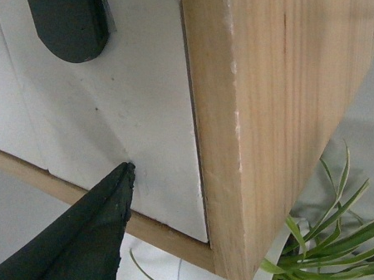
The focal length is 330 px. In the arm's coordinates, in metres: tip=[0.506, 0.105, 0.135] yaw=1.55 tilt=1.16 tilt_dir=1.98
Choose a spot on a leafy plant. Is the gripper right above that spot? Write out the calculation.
Leafy plant: pixel (330, 242)
Spot straight below the gripper: (256, 166)
Offset right in the image ≈ 0.340 m
Offset up in the image ≈ -0.222 m
Image right, in the arm's axes = (cos(yaw), sin(yaw)) = (cos(1.55), sin(1.55)) = (0.021, 1.000)
Image up, in the arm's axes = (-sin(yaw), cos(yaw)) = (-1.000, 0.021)
Move = offset right × image right + offset up × image up = 0.340 × (0.021, 1.000) + (-0.222) × (-1.000, 0.021) = (0.229, 0.335) m
New position = tip + move = (0.506, 0.105) + (0.229, 0.335) = (0.735, 0.440) m
Length of the move = √(0.229² + 0.335²) = 0.406 m
Lined up (within 0.02 m)? 0.406 ≥ 0.02, so no
